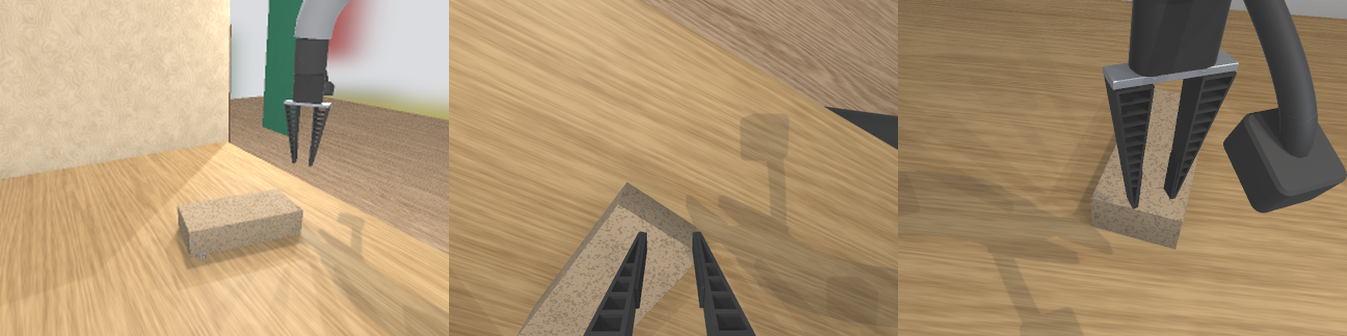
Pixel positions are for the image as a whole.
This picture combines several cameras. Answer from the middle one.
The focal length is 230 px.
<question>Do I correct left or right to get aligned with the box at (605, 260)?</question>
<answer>Left</answer>
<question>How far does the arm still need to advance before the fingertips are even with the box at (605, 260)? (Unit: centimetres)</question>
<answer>6.4 cm</answer>
